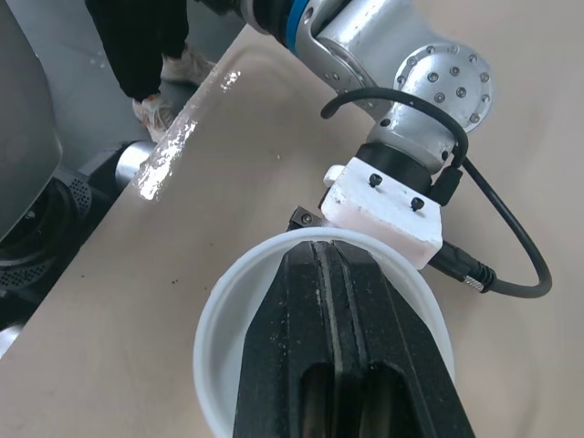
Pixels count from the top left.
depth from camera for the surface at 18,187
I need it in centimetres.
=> Approximately 23.3 centimetres.
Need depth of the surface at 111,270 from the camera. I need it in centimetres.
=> Approximately 23.7 centimetres.
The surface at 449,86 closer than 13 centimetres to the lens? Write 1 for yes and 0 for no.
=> 0
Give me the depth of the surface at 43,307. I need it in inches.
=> Approximately 8.9 inches.
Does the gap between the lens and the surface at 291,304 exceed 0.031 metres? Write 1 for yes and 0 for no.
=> 1
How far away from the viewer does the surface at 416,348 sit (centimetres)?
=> Approximately 6.0 centimetres.
